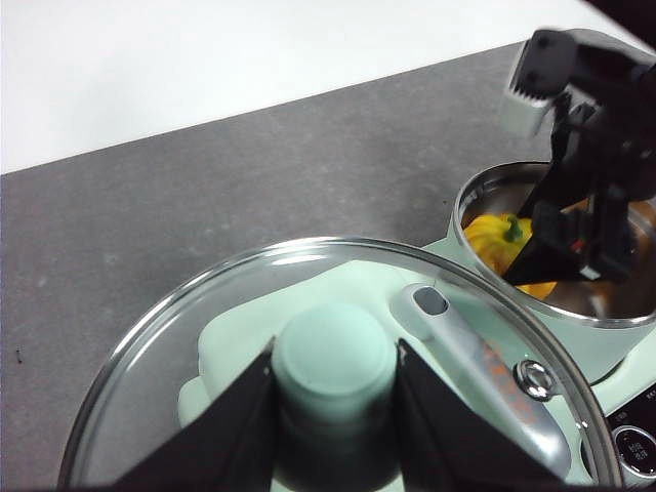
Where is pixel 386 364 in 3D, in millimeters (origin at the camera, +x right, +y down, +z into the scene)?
(11, 26, 102)

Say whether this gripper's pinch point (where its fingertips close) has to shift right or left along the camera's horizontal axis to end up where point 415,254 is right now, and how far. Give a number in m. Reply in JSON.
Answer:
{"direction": "right", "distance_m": 0.031}

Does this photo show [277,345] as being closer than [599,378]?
Yes

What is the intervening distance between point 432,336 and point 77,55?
52.5cm

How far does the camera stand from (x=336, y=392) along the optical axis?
0.318 ft

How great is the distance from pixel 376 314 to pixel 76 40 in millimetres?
508

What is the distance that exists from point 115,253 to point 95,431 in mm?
377

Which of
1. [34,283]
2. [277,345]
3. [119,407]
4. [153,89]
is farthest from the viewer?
[153,89]

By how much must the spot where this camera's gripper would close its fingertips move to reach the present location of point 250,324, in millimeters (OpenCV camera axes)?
(-32, -1, 47)

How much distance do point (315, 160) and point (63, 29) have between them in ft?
1.008

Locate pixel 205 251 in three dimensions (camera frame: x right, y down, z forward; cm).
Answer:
(-13.6, 0.5, 48.7)

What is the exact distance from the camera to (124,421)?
0.479 feet

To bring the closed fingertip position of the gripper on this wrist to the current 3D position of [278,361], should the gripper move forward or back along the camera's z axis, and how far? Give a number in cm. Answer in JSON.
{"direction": "back", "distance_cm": 1.9}

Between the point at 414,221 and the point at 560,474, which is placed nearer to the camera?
the point at 560,474

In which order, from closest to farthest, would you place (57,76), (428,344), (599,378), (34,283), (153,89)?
(428,344), (599,378), (34,283), (57,76), (153,89)

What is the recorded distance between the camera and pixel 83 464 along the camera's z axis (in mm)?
134

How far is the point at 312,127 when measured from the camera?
655 mm

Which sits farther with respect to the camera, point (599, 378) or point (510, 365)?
point (599, 378)

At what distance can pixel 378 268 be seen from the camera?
184mm

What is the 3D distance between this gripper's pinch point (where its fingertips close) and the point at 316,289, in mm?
58

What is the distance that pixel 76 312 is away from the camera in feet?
1.409

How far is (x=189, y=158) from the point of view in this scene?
1.950ft

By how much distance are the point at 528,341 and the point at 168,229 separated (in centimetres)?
42.9

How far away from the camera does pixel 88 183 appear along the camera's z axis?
0.553 metres

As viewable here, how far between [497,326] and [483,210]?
0.213 meters

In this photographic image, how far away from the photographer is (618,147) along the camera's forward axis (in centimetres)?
26.3

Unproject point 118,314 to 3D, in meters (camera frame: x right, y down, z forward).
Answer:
(-0.200, 0.062, 0.430)
